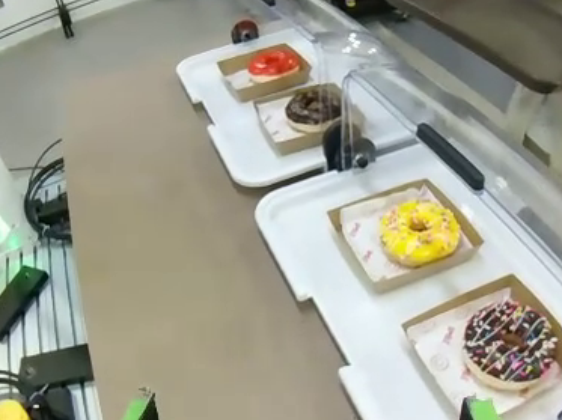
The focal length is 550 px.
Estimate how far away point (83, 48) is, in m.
3.392
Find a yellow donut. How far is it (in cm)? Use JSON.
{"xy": [419, 229], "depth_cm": 64.6}
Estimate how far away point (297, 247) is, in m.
0.667
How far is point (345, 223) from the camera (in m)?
0.673
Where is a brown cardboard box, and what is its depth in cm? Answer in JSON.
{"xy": [415, 274], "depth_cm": 60.1}
